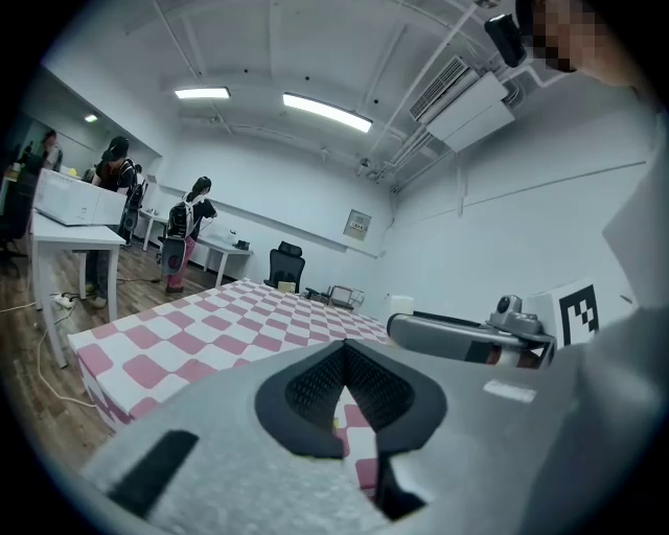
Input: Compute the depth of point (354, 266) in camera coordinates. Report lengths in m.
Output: Roughly 3.176 m.
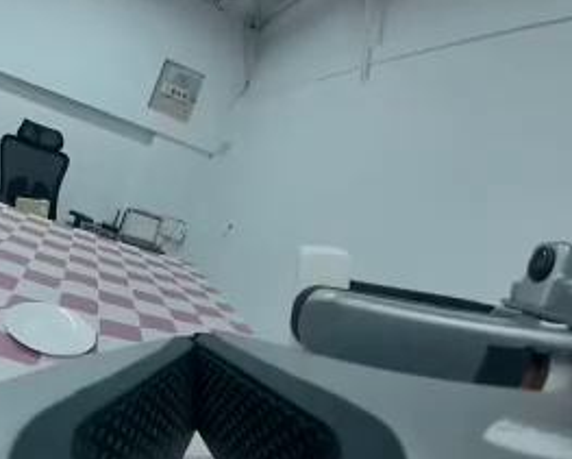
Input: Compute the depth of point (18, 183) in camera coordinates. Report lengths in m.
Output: Roughly 1.556 m.
